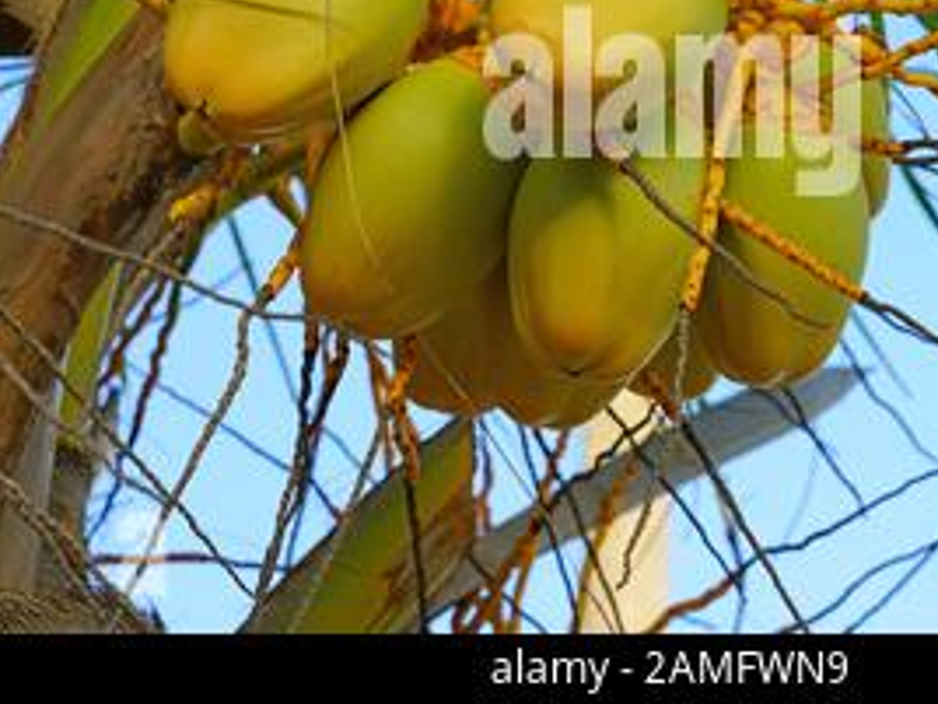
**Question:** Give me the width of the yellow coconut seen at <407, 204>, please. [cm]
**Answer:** around 15cm

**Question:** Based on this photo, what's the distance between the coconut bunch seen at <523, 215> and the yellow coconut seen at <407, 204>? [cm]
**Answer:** around 9cm

